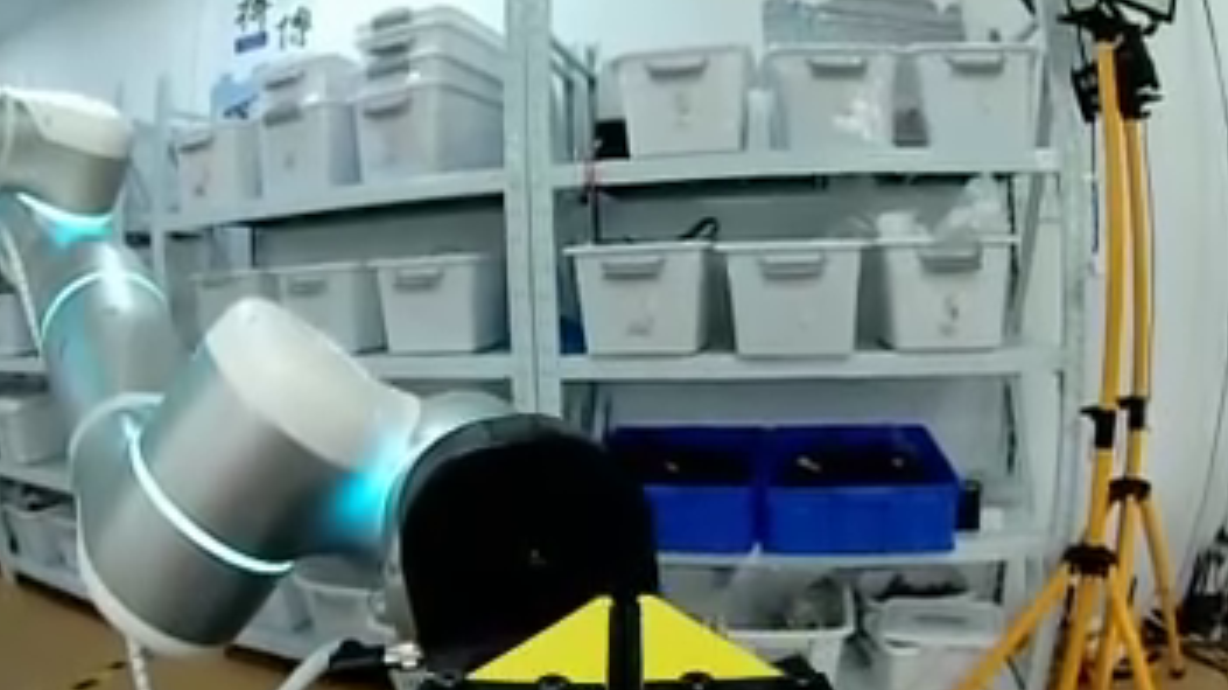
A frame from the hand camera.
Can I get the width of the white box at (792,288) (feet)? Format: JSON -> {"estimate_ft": 0.8}
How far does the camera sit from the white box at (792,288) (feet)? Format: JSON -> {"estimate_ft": 4.6}
